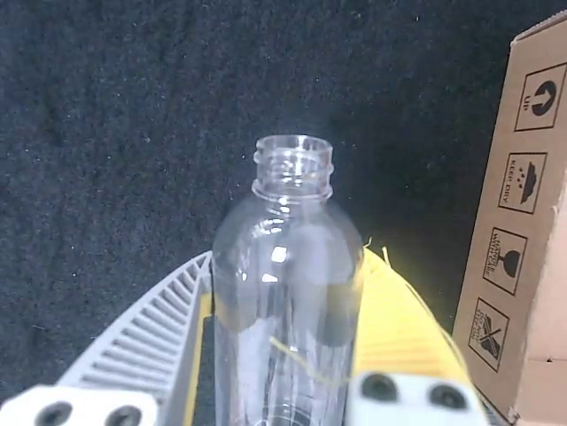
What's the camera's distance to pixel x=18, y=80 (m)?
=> 0.166 m.
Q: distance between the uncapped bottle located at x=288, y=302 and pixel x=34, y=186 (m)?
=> 0.126 m.
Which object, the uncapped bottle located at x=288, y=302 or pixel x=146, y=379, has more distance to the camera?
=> The uncapped bottle located at x=288, y=302.
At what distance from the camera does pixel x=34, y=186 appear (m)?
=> 0.172 m.
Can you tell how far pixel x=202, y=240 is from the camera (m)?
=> 0.178 m.
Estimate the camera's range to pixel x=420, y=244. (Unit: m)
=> 0.183 m.
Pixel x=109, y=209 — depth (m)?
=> 0.174 m.
